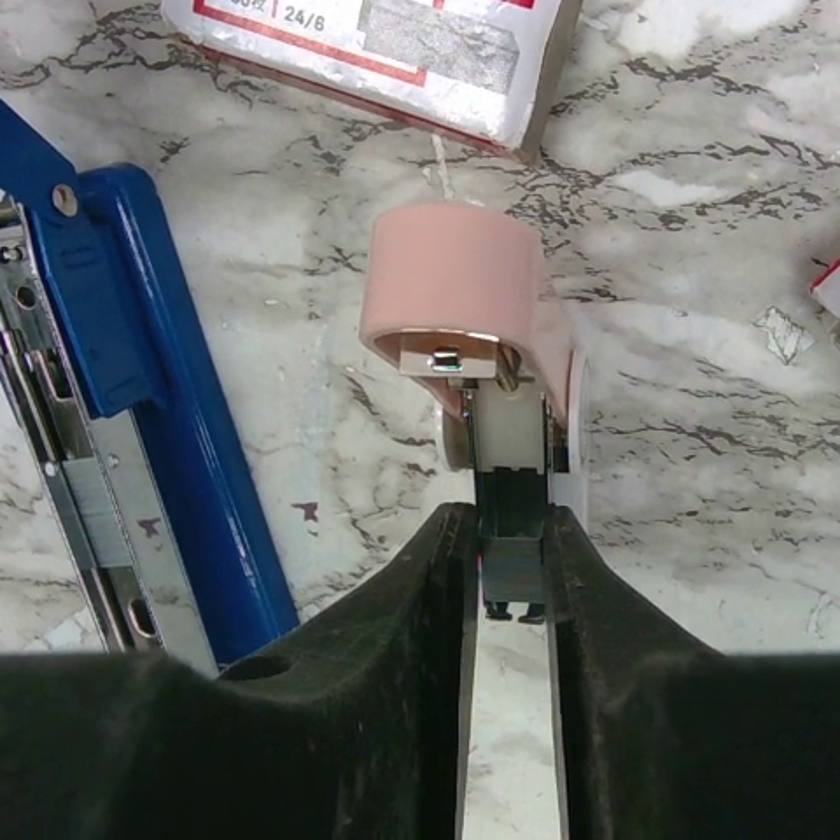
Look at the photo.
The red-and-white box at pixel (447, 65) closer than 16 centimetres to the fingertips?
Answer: Yes.
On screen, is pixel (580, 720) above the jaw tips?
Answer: No.
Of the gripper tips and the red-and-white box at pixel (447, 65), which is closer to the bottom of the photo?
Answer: The gripper tips.
